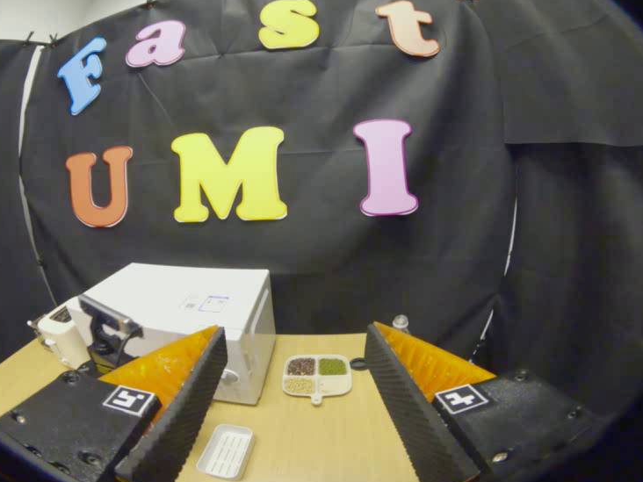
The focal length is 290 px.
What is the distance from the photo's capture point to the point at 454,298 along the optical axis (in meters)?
0.862

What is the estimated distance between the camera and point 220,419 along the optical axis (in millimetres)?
439

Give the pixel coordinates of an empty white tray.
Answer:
(226, 451)

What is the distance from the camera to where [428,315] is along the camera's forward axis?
877 millimetres

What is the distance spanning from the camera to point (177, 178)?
746 mm

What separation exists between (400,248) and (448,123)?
0.446 meters

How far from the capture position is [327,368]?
0.611m

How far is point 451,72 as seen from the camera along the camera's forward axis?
643mm

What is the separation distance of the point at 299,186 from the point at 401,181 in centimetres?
29.1

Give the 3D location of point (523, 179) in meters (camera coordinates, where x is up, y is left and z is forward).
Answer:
(0.198, -0.643, 0.702)

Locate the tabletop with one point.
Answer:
(317, 451)

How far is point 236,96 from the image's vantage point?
0.692m

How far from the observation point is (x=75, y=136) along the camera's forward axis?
64.4 cm

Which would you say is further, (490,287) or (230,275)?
(490,287)

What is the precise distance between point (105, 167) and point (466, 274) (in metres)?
1.254

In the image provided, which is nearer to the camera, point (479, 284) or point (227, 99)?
point (227, 99)

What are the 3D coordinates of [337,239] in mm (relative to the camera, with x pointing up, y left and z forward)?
(5, -47, 795)

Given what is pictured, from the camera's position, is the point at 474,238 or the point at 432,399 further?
the point at 474,238

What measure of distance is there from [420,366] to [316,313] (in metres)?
0.780
